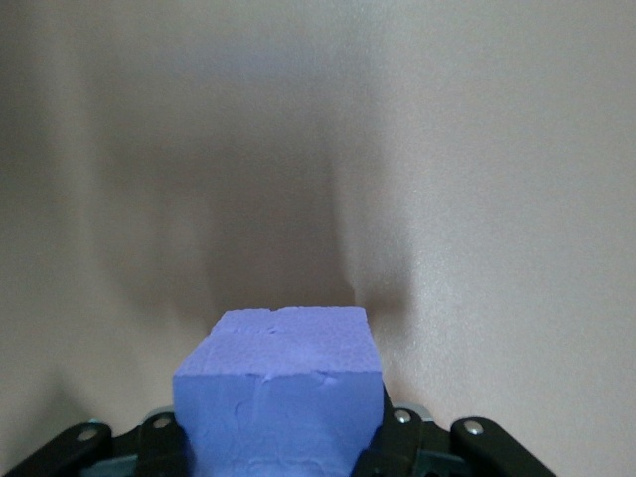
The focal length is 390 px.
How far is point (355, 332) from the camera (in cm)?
12.9
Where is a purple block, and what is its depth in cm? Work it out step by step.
Location: (279, 397)
Opposite edges: (174, 392), (382, 392)
Size in pixels = 382 - 174 = 208 px
True size ~ 5.5 cm
Distance from the camera = focal length * true size / size in pixels = 390 * 5.5 / 208 = 10.3 cm
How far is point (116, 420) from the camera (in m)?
0.181
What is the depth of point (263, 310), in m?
0.151
